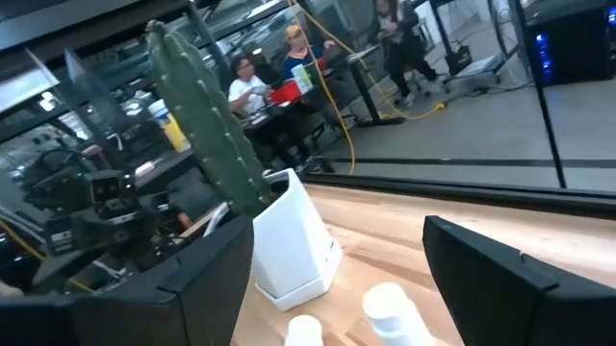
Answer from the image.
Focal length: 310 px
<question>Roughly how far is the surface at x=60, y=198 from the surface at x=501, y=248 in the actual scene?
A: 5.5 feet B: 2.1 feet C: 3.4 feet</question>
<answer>B: 2.1 feet</answer>
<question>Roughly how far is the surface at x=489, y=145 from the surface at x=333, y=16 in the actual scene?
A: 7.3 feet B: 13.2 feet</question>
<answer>A: 7.3 feet</answer>
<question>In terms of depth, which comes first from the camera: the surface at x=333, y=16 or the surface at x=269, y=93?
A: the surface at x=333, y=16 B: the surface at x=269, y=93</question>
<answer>B: the surface at x=269, y=93</answer>
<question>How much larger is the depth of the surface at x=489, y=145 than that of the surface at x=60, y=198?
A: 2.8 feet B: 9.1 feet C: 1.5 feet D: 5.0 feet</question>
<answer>D: 5.0 feet</answer>
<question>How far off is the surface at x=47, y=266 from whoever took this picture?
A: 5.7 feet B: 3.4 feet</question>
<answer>B: 3.4 feet</answer>
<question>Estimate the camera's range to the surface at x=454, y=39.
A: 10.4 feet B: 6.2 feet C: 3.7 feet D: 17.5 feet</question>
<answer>A: 10.4 feet</answer>
